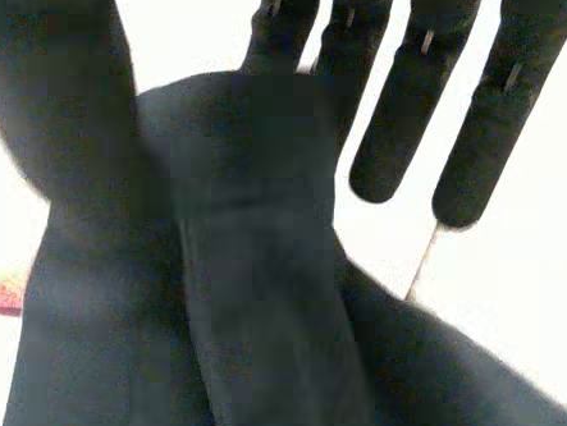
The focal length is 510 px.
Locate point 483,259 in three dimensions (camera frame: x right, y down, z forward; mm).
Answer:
(303, 70, 759)

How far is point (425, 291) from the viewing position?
833 mm

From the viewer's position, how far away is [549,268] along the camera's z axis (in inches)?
26.60

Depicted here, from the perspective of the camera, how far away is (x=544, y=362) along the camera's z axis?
65.4 centimetres

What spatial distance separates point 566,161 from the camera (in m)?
0.685

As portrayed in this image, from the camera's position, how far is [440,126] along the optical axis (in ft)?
2.582

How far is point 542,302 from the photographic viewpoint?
2.212 feet

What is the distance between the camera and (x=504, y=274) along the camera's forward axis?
725 millimetres

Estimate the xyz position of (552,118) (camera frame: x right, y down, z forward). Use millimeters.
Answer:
(382, -134, 715)

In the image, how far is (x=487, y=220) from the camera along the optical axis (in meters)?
0.766

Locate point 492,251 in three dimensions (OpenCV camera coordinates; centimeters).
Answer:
(31.3, 5.8, 75.0)

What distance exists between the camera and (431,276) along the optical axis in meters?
0.826
